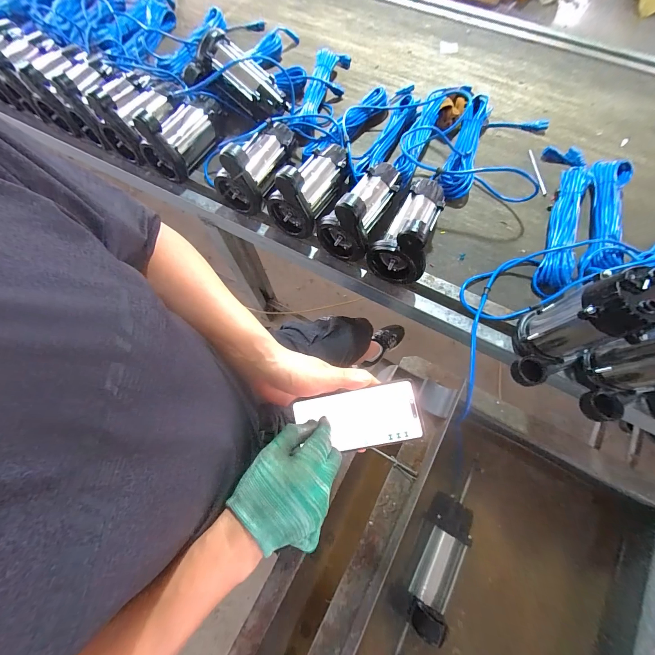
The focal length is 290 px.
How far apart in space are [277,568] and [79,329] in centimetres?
52.3

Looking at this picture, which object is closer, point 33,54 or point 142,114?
point 142,114

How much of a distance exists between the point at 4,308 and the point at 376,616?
838 millimetres

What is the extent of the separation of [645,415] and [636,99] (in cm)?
95.5

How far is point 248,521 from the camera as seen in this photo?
27.6 cm

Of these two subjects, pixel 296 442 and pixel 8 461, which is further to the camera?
pixel 296 442

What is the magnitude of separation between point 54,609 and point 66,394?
0.121 meters

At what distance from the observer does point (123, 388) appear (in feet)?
0.646

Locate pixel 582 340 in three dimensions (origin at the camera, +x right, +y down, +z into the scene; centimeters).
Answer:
(44.5, 2.4, 50.4)

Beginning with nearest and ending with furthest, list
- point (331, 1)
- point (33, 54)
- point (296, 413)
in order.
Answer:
1. point (296, 413)
2. point (33, 54)
3. point (331, 1)

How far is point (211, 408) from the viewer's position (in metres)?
0.282

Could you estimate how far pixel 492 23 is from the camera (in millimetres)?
1019

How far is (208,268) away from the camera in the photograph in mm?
384

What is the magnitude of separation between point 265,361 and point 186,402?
111 millimetres

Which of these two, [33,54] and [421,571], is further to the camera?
[33,54]

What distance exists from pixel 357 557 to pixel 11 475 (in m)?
0.523

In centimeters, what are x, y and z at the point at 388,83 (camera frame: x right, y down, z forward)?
(19.1, -76.5, 90.6)

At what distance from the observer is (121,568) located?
20.2cm

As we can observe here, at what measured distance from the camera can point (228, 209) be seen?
29.96 inches

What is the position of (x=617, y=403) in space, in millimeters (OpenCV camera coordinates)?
(539, 142, 536)

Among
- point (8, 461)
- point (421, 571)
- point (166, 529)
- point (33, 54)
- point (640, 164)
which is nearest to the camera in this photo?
point (8, 461)

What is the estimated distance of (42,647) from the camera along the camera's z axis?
15.9 cm

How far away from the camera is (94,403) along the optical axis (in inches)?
7.10
